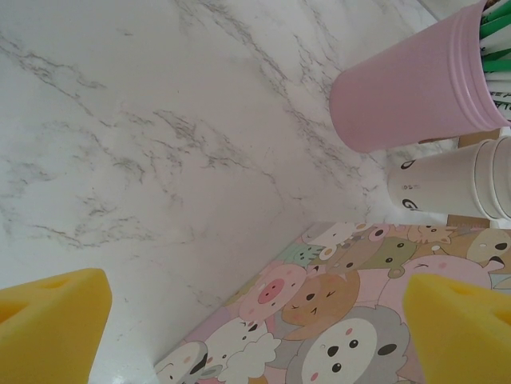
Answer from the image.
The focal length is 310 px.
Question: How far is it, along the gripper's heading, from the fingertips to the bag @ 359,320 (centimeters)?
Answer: Approximately 4.8 centimeters.

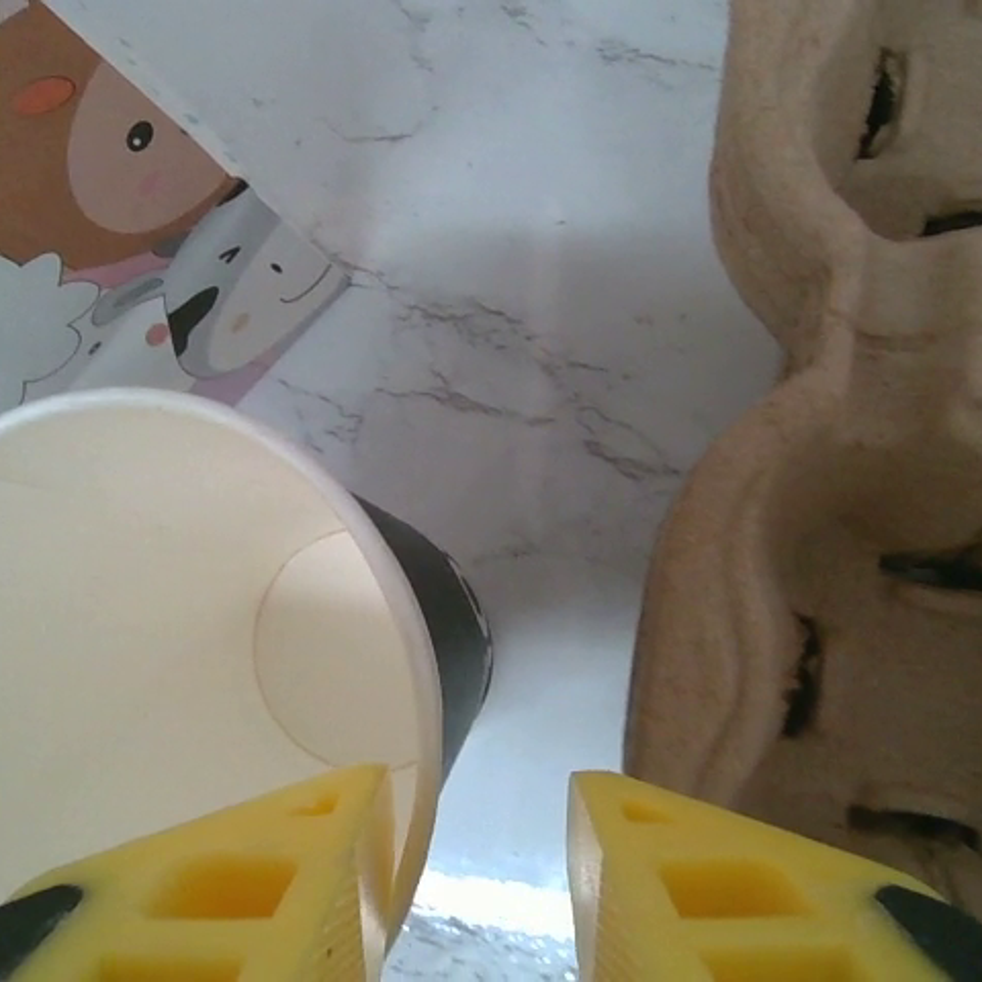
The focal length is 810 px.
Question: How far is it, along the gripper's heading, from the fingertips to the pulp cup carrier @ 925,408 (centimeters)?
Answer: Approximately 4.1 centimeters.

